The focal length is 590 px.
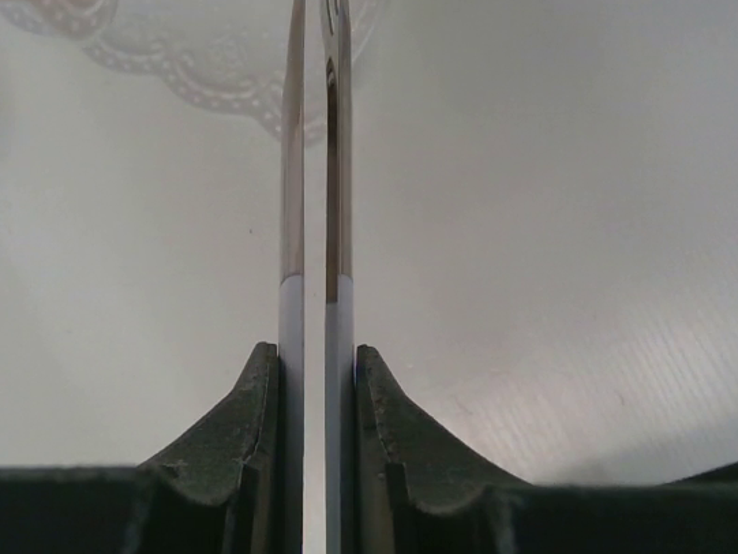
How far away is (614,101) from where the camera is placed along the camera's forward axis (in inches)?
9.62

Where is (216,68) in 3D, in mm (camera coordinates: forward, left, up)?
(287, 76, 103)

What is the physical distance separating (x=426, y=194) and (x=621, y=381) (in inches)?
4.71

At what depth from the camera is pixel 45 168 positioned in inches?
13.02

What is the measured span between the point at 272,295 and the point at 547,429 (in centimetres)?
15.0

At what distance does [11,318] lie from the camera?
1.189 ft

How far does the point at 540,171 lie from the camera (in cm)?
25.7

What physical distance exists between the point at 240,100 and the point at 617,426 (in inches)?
9.20

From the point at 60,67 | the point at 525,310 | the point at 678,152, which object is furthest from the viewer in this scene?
the point at 60,67

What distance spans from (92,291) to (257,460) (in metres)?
0.303

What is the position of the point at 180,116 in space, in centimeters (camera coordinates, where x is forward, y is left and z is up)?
(30.0, 9.8, 8.3)

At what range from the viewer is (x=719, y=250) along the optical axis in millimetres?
244

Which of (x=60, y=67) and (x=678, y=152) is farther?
(x=60, y=67)

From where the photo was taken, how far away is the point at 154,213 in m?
0.316

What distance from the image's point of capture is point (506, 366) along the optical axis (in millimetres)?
278

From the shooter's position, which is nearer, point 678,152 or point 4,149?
point 678,152

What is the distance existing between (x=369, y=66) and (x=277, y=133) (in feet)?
0.180

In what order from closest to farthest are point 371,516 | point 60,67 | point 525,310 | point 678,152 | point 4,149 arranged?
point 371,516 → point 678,152 → point 525,310 → point 60,67 → point 4,149

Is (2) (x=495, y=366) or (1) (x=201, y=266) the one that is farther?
(1) (x=201, y=266)

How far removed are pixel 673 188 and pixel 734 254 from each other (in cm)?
3.5

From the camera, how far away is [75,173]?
1.069 feet

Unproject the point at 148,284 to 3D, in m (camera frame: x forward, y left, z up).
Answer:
(0.327, 0.126, -0.004)

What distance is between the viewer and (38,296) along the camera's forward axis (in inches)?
13.88
